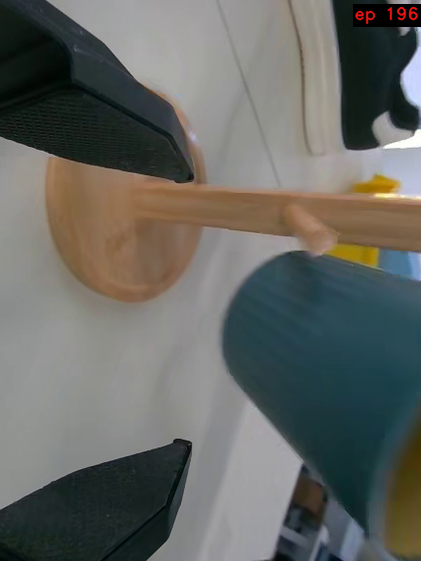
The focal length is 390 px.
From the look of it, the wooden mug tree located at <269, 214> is 18.3 centimetres from the camera.
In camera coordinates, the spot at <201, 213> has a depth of 20.4 centimetres.
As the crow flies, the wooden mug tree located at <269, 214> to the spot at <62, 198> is 10.1 centimetres.
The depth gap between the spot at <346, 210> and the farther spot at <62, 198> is 2.7 centimetres.
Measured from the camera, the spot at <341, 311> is 11.6 centimetres away.
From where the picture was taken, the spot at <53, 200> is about 18.8 centimetres away.
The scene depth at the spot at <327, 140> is 43.6 centimetres.
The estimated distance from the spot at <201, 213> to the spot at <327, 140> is 29.7 centimetres.
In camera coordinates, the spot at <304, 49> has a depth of 38.1 centimetres.
